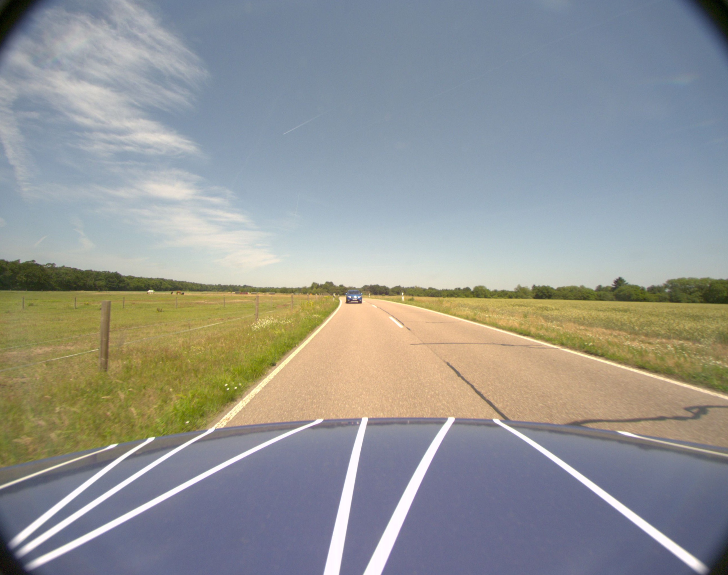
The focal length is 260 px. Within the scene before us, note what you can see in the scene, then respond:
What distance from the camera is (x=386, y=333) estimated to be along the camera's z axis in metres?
9.51

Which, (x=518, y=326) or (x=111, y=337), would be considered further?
(x=111, y=337)

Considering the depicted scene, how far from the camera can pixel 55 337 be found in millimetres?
11725

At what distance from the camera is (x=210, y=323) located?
1661cm

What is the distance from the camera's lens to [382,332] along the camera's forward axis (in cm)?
969

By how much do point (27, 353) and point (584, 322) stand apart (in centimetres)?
2473

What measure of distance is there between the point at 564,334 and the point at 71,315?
121ft

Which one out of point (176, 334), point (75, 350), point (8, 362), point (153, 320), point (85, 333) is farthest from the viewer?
point (153, 320)

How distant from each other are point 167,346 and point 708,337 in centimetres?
1910

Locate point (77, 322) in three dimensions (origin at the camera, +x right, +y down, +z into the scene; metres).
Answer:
(-20.49, 2.26, 18.22)

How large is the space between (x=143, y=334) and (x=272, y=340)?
8.89 meters

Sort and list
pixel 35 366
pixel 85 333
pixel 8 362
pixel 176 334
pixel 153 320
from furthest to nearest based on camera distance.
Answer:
pixel 153 320
pixel 85 333
pixel 176 334
pixel 8 362
pixel 35 366

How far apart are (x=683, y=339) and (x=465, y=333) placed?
8602mm

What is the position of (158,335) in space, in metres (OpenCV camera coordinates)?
(-9.58, 2.10, 11.83)

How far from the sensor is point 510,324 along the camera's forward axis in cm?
982

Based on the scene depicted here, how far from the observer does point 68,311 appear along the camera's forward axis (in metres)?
26.3

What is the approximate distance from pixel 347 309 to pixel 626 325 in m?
16.2

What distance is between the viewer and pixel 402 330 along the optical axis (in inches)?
392

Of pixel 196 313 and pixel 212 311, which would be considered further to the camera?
pixel 212 311

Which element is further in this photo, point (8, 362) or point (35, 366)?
point (8, 362)

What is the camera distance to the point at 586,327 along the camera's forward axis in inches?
560

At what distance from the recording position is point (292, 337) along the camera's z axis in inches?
320

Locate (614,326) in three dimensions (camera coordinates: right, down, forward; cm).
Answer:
(1229, 178, 1264)
